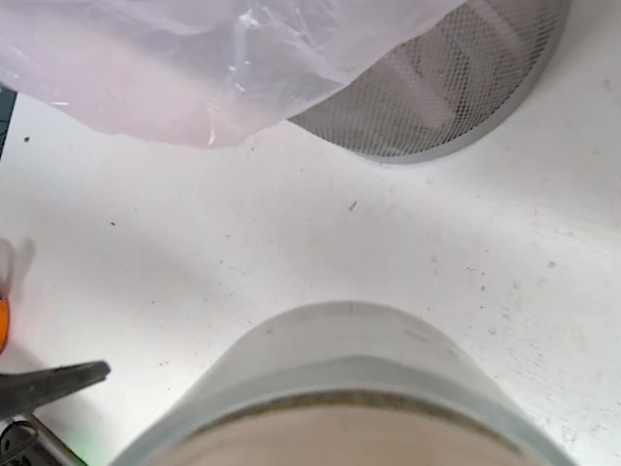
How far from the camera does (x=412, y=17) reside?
209mm

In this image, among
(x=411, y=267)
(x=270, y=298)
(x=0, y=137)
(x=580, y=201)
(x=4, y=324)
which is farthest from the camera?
(x=0, y=137)

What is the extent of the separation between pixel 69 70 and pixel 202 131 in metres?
0.052

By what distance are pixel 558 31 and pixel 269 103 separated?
0.200 meters

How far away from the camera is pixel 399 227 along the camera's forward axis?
386 mm

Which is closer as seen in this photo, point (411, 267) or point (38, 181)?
point (411, 267)

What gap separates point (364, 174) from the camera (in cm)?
40.7

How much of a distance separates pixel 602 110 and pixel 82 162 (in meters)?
0.452

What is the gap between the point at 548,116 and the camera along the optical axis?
1.134ft

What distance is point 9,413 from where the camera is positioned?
13.6 centimetres

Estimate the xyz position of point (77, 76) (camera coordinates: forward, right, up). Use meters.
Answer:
(0.210, -0.078, 0.047)

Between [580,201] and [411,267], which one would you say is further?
[411,267]

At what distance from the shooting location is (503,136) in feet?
1.175

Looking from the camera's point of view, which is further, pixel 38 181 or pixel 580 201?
pixel 38 181

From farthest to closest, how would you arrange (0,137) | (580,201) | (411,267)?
(0,137) → (411,267) → (580,201)

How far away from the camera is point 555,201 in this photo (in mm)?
334

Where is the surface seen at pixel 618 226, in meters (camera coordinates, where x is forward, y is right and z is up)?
(0.313, 0.168, 0.002)

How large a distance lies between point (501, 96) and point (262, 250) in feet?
0.650

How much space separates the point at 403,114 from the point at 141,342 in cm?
30.5

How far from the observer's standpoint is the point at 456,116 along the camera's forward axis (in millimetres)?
331

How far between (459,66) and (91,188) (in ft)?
1.275

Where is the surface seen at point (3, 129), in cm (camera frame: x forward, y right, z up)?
(71.7, -35.5, 10.6)

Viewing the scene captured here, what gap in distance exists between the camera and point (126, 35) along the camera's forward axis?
19.8cm
